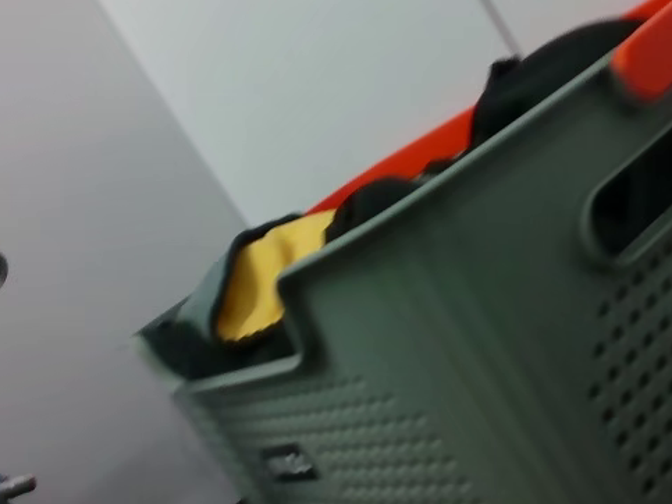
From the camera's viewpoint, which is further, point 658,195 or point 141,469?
point 141,469

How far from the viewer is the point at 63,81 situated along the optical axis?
0.81 metres

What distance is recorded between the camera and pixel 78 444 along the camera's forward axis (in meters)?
0.73

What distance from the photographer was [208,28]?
2.441 ft

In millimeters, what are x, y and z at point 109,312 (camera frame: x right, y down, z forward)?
(-206, 55, 778)

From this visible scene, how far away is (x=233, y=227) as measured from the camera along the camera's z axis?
87.1 cm

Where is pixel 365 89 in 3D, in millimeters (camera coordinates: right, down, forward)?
(22, -121, 626)

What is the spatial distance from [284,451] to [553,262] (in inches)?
7.86

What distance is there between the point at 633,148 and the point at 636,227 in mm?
30

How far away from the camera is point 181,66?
0.81 m

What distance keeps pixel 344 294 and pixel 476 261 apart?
52mm

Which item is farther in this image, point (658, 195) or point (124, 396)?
point (124, 396)

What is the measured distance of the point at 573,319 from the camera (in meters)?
0.30

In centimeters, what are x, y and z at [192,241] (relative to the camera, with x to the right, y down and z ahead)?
(-14.2, -1.0, 84.2)

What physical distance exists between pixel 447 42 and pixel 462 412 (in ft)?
1.01

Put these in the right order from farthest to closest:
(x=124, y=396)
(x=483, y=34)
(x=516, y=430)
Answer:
(x=124, y=396), (x=483, y=34), (x=516, y=430)

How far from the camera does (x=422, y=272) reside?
11.21 inches

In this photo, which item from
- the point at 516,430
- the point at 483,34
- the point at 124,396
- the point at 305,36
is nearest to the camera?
the point at 516,430

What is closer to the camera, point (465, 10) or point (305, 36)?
point (465, 10)

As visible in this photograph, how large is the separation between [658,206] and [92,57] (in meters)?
0.65

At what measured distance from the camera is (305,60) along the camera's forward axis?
663 millimetres

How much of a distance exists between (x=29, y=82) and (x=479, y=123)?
54.0cm

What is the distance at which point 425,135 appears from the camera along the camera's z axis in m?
0.60
